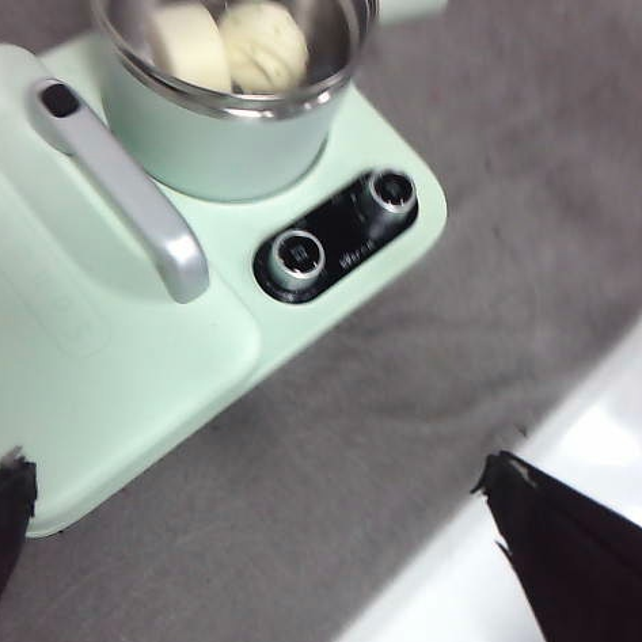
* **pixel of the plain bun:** column 186, row 40
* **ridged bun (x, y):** column 265, row 42
